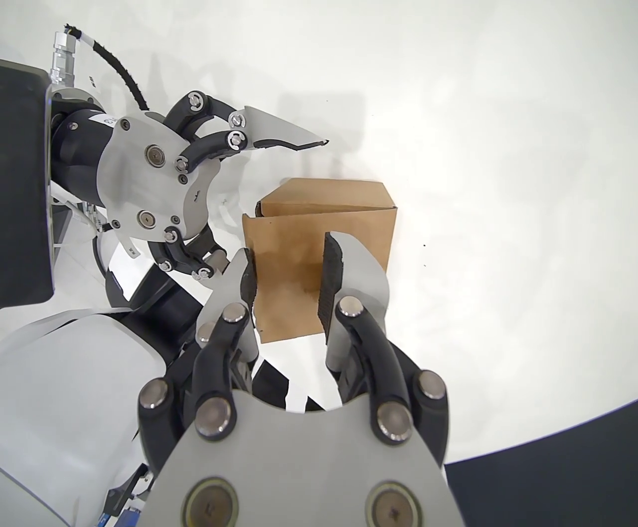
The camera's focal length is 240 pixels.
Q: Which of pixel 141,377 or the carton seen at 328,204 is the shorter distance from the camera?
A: carton seen at 328,204
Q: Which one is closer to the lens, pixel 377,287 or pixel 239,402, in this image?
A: pixel 239,402
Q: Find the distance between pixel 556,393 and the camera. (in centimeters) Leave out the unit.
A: 25.8
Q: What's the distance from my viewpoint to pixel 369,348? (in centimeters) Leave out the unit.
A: 7.3
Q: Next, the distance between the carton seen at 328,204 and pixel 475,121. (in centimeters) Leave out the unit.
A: 13.9
